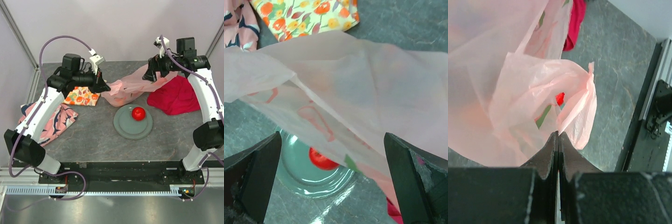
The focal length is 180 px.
<question>Work out how far point (612, 147) is from point (569, 145).
A: 224mm B: 417mm C: 120mm</question>
<answer>B: 417mm</answer>
<question>Tell me the distance from the viewpoint to point (654, 83).
A: 2271mm B: 616mm C: 4362mm D: 1183mm</question>
<answer>B: 616mm</answer>
<question>Along the viewing direction, how far away is point (451, 28)?
A: 821mm B: 580mm C: 291mm D: 411mm</question>
<answer>D: 411mm</answer>
<question>How far into the scene is point (612, 147), counting from the camera?
A: 104mm B: 1094mm C: 228mm D: 499mm</question>
<answer>D: 499mm</answer>
<question>So which is further, point (461, 130) or point (603, 155)?
A: point (461, 130) B: point (603, 155)</question>
<answer>B: point (603, 155)</answer>
